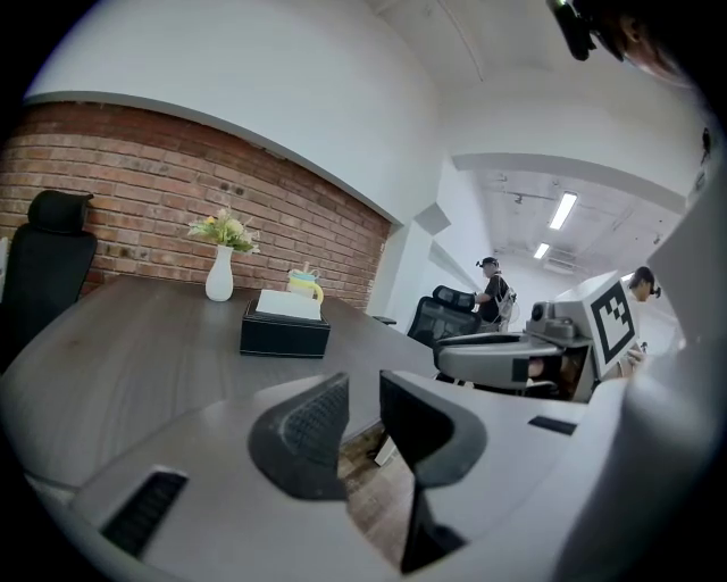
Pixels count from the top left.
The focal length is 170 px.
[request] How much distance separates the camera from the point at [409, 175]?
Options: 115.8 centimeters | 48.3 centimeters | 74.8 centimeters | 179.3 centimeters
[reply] 115.8 centimeters
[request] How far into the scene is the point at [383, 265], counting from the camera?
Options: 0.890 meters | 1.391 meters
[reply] 1.391 meters
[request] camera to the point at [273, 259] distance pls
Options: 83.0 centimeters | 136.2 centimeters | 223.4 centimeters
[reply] 83.0 centimeters
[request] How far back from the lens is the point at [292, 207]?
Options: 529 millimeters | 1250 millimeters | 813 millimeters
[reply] 813 millimeters
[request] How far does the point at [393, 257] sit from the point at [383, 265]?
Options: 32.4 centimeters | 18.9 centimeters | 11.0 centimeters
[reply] 11.0 centimeters
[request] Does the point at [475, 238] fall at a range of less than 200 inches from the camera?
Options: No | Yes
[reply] Yes
